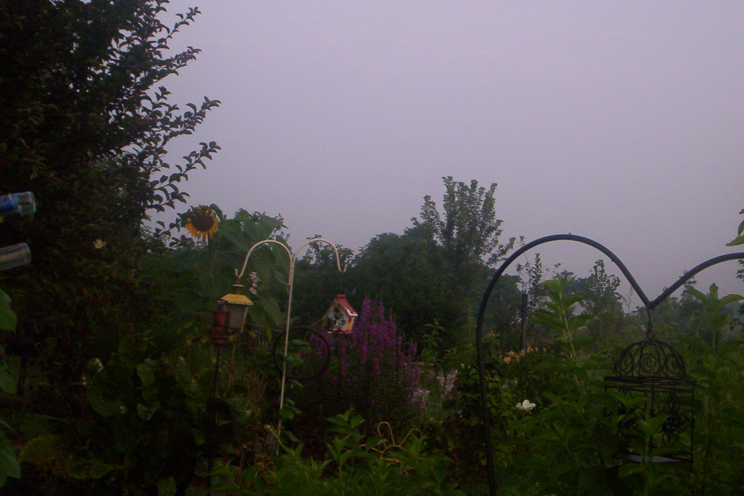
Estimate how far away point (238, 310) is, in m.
5.625
